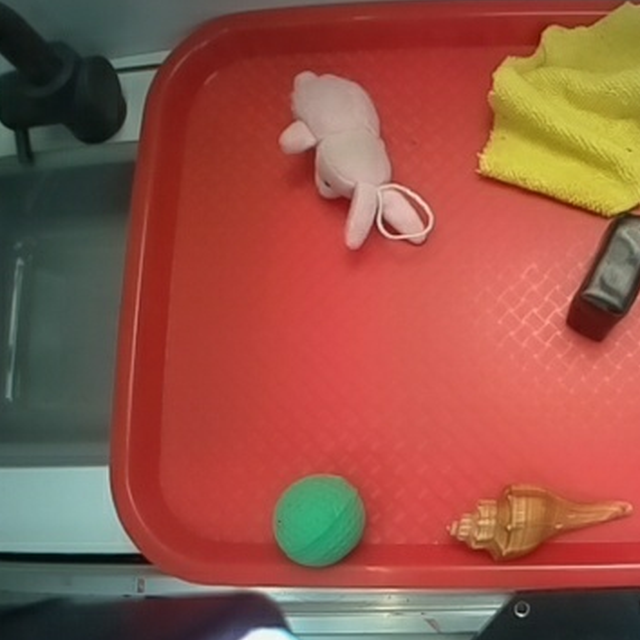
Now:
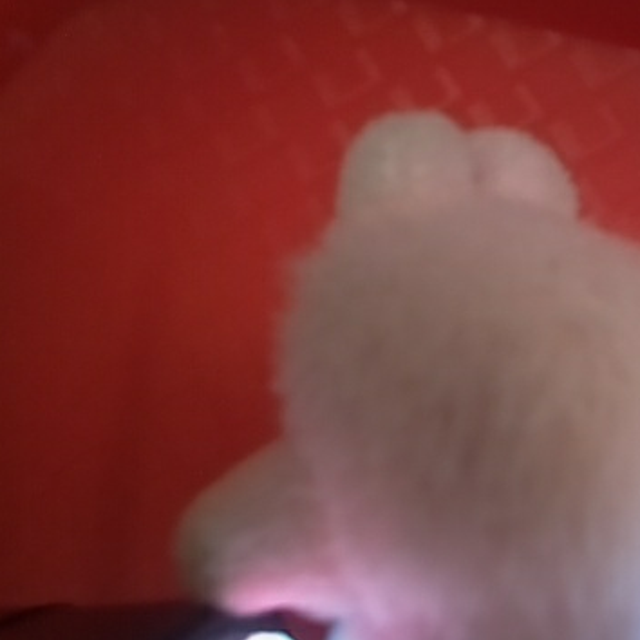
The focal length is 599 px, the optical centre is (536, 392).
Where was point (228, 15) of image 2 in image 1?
[257, 63]
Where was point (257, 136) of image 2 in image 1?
[273, 89]
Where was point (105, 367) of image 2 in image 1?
[247, 150]
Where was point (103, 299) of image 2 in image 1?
[243, 135]
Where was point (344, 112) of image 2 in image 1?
[293, 79]
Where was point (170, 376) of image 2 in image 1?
[265, 147]
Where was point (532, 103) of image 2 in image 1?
[338, 65]
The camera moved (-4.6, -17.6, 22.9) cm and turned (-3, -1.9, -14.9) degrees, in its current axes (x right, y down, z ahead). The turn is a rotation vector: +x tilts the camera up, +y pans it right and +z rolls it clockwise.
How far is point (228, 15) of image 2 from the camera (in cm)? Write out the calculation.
Same point in image 1: (257, 63)
Lens distortion: too large to triangulate
Depth ~ 8.1 cm
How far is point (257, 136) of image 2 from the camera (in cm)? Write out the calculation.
Same point in image 1: (273, 89)
Lens distortion: too large to triangulate
Depth ~ 7.9 cm
